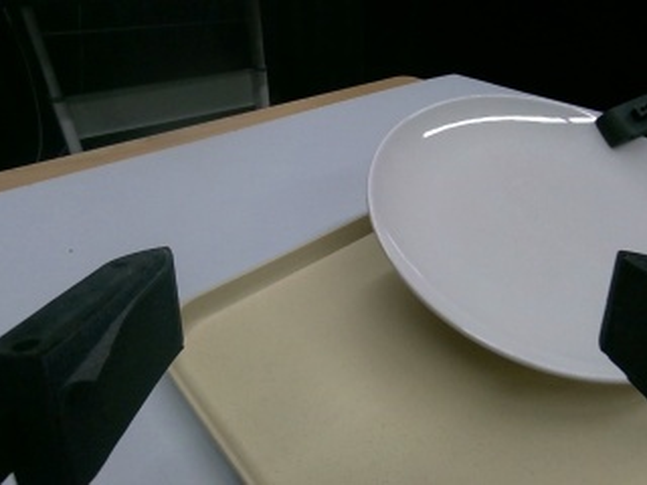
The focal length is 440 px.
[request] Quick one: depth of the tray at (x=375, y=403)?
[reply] 8.0 in
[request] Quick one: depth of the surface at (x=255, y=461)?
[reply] 7.2 in
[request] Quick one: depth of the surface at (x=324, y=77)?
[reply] 65.3 in
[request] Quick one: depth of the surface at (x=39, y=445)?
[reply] 2.3 in
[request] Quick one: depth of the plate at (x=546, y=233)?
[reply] 10.0 in
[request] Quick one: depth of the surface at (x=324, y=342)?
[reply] 9.3 in
